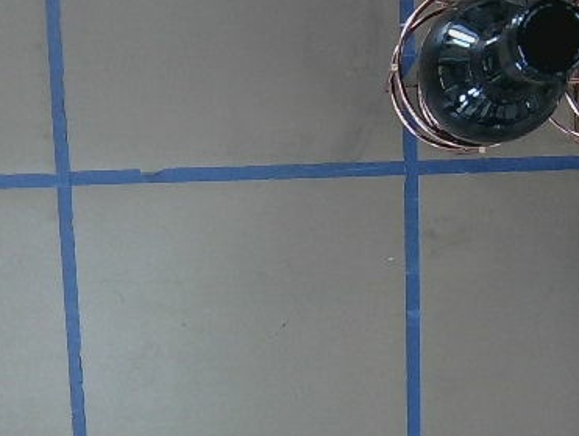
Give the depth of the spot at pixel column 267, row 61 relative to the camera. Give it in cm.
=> about 50.5 cm
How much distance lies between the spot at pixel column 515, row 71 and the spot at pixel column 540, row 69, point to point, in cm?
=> about 1.2 cm
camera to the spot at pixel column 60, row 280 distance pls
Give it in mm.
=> about 532 mm
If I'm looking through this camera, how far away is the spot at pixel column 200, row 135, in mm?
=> about 513 mm
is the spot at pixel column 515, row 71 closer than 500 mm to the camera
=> yes
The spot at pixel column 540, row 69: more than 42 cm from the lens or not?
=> no
